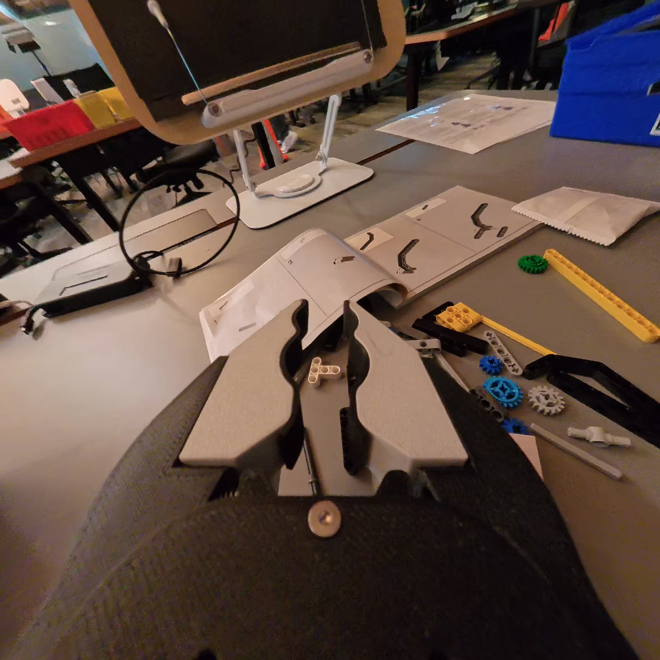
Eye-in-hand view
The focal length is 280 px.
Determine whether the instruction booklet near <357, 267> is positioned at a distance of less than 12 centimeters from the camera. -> no
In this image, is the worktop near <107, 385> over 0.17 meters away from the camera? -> yes
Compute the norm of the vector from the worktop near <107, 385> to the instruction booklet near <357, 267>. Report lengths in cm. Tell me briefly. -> The distance separating the worktop near <107, 385> and the instruction booklet near <357, 267> is roughly 24.9 centimeters.
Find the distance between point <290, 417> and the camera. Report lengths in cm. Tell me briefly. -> In this image, the depth of point <290, 417> is roughly 7.3 centimeters.
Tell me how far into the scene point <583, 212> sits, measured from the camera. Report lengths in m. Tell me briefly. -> Relative to the camera, point <583, 212> sits at a depth of 0.261 meters.
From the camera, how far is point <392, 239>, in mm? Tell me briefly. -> In this image, the depth of point <392, 239> is roughly 308 millimeters.
